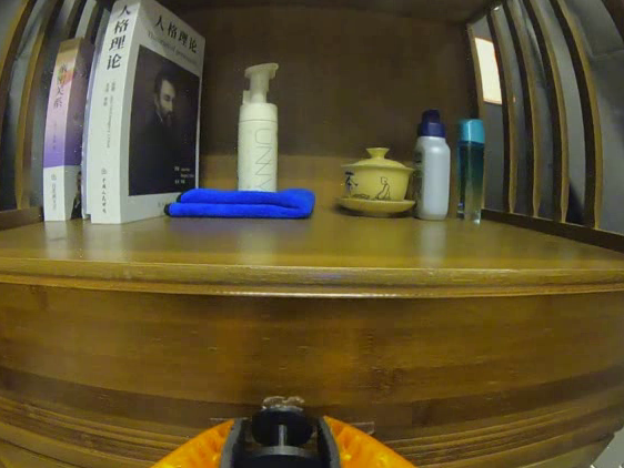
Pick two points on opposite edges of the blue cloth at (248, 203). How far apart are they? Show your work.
Real size ≈ 13.4 cm
Edges: (171, 203), (313, 203)
Size in pixels = 313 − 171 = 142 px
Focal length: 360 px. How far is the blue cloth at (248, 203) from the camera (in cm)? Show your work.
Depth = focal length × real size ÷ size in pixels = 360 × 13.4 ÷ 142 = 34.0 cm
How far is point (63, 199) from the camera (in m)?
0.310
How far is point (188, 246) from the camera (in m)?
0.182
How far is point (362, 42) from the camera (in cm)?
40.5
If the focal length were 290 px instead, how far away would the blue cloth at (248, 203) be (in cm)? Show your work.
Depth = focal length × real size ÷ size in pixels = 290 × 13.4 ÷ 142 = 27.4 cm
